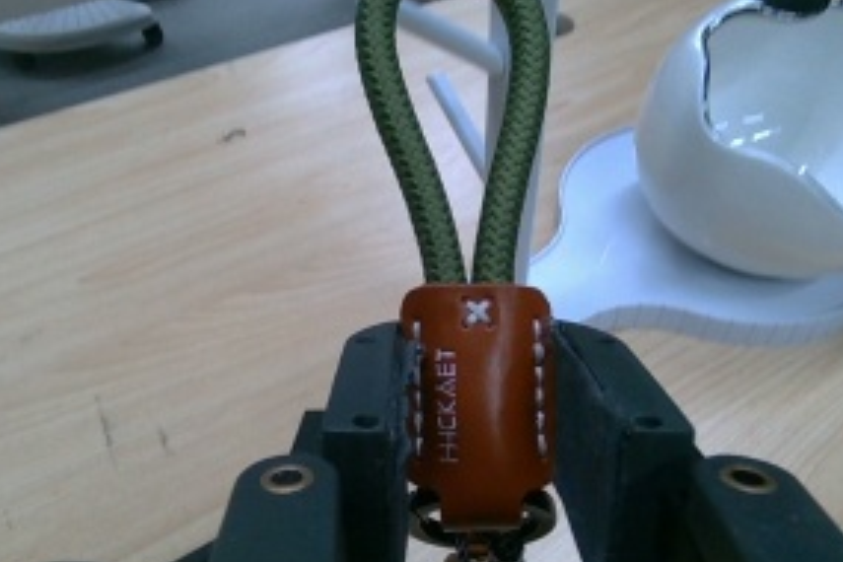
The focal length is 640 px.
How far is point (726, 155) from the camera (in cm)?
24.8
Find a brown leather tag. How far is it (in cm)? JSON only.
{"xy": [477, 329], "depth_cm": 9.3}
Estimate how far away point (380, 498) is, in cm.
7.6
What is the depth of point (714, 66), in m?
0.306
